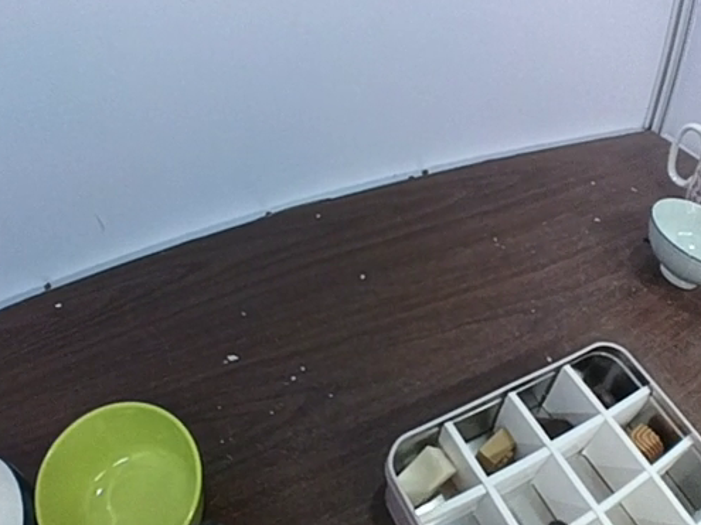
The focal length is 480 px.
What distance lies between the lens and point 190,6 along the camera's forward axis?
15.08 inches

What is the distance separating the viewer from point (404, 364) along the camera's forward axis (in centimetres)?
35.4

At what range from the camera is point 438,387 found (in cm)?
33.6

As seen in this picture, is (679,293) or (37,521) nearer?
(37,521)

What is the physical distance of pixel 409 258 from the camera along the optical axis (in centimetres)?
44.8

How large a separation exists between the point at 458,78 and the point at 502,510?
0.484 meters

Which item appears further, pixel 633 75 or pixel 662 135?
pixel 662 135

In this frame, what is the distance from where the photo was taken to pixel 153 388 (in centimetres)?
34.5

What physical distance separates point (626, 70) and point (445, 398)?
2.090 ft

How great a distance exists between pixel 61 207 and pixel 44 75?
139mm

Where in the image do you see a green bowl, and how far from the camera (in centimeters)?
(119, 484), 27.2 centimeters

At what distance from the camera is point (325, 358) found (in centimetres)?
36.3

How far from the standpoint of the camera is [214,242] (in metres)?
0.483

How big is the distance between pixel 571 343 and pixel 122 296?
0.412 metres

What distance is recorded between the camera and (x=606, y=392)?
0.958 ft

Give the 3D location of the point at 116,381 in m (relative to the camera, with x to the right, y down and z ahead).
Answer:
(-0.193, 0.094, 0.352)

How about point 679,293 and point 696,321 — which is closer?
point 696,321

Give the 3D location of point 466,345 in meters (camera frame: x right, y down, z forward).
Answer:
(0.092, 0.066, 0.365)
